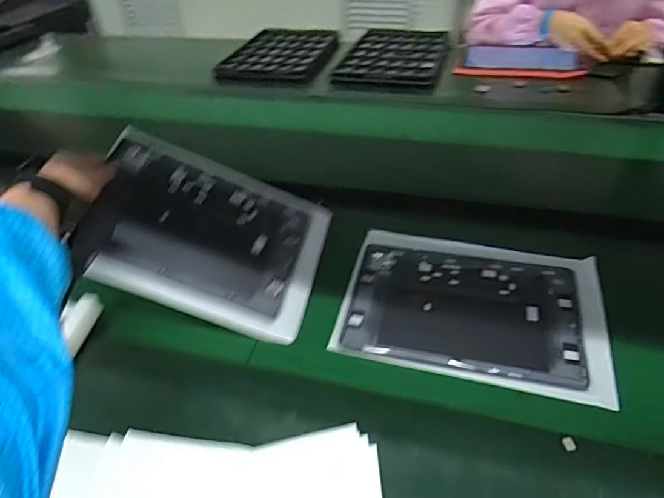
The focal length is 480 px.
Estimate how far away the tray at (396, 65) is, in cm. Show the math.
Edge pixels: (339, 62), (443, 66)
Physical span: about 25.8 cm
Span in pixels = sqrt((443 - 339)^2 + (66 - 62)^2) = 104 px
Distance = focal length * physical span / span in pixels = 480 * 25.8 / 104 = 119.1 cm
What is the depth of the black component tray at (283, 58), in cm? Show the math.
Edge pixels: (213, 76), (338, 34)
Physical span: about 34.5 cm
Span in pixels = sqrt((338 - 213)^2 + (76 - 34)^2) = 132 px
Distance = focal length * physical span / span in pixels = 480 * 34.5 / 132 = 125.5 cm
